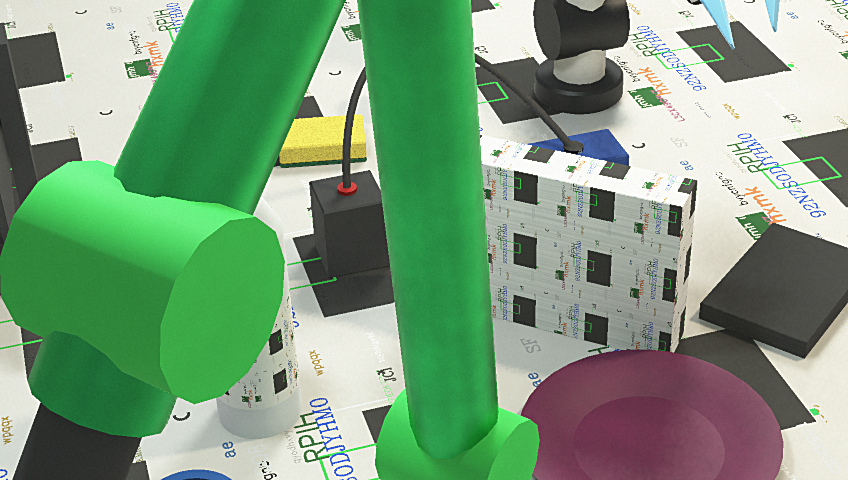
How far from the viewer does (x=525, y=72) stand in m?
2.112

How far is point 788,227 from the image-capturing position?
68.39 inches

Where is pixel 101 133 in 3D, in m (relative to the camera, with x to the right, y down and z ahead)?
(-0.444, -0.147, 2.010)

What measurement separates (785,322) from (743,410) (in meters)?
0.147

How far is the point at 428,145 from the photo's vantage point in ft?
3.209

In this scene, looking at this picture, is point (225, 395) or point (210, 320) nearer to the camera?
point (210, 320)

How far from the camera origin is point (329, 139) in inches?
75.51

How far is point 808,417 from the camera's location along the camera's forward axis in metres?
1.502

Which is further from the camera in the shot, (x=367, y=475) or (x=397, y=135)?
(x=367, y=475)

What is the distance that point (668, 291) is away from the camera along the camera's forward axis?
5.009 feet

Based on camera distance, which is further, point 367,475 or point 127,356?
point 367,475

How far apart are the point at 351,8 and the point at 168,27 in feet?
0.940

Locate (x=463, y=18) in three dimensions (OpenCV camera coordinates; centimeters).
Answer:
(2.5, -14.2, 93.6)

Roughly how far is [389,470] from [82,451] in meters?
0.515

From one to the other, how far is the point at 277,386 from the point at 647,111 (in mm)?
778

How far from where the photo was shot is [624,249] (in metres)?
1.521

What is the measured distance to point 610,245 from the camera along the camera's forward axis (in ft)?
5.006

